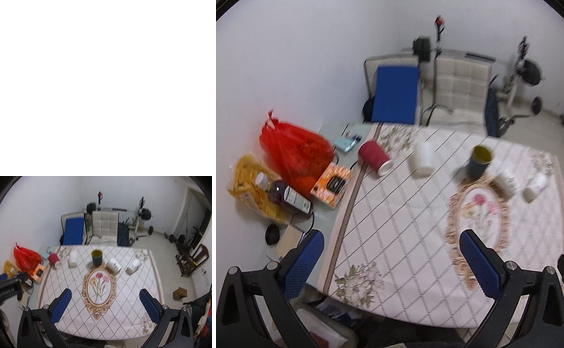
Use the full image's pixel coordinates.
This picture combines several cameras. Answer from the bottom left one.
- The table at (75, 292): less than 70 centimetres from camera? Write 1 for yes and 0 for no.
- 1
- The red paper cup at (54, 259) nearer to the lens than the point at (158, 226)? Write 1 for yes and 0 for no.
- 1
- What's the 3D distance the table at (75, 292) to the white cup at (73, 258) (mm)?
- I'd say 246 millimetres.
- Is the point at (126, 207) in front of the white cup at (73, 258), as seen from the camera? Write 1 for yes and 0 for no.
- 0
